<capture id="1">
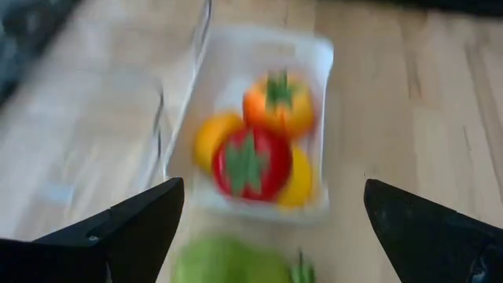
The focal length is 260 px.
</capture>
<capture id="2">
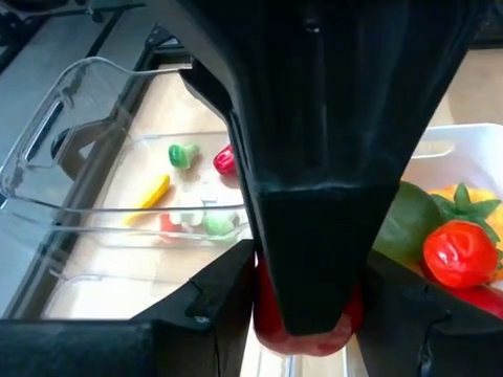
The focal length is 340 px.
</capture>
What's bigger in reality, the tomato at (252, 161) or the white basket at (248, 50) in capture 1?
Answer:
the white basket
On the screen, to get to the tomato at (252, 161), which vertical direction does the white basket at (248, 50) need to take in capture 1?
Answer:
down
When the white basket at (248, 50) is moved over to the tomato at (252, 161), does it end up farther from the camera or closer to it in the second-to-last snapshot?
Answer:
closer
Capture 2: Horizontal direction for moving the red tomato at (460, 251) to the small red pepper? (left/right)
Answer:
left
